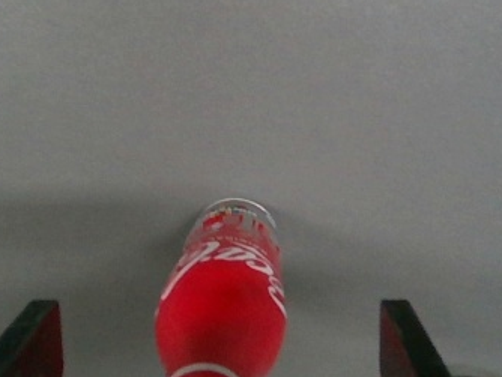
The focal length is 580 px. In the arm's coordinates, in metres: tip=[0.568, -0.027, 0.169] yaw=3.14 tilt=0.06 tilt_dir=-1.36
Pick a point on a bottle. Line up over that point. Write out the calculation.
Bottle: pixel (221, 316)
Going straight down, the gripper lands at: (239, 186)
Gap right in the picture ~ 0.000 m
Gap up in the picture ~ -0.015 m
Picture right, in the arm's axes = (cos(yaw), sin(yaw)) = (cos(3.14), sin(3.14)) = (-1.000, 0.002)
Picture up, in the arm's axes = (-sin(yaw), cos(yaw)) = (-0.002, -1.000)
Move = gap right * picture right + gap up * picture up = 0.000 * (-1.000, 0.002) + (-0.015) * (-0.002, -1.000) = (0.000, 0.015) m
Goal = tip + move = (0.568, -0.027) + (0.000, 0.015) = (0.568, -0.012) m
Distance to move = sqrt(0.000**2 + 0.015**2) = 0.015 m
Lined up before the move (within 0.02 m)? 0.015 < 0.02, so yes
